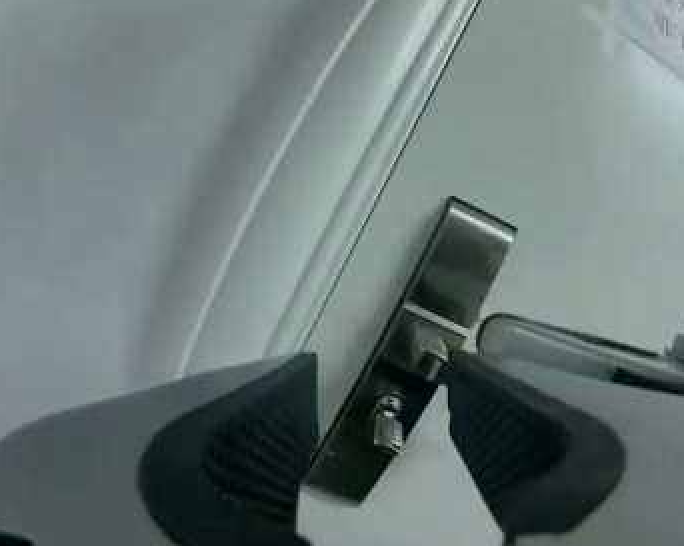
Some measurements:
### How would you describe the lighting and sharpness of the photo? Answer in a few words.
Dim, greenish and slightly soft

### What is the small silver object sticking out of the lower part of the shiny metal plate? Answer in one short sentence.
It is a key in a lock.

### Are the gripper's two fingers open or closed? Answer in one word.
Open

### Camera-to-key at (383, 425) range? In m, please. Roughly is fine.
Around 0.27 meters.

